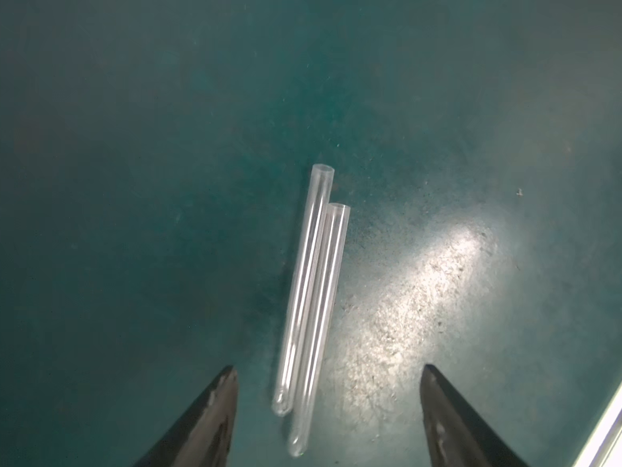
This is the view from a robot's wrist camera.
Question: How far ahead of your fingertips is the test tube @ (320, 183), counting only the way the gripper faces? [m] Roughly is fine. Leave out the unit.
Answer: 0.12

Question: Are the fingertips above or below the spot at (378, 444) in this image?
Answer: above

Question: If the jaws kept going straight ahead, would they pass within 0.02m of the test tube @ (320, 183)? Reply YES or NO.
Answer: NO

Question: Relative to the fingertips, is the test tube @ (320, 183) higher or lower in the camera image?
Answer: higher

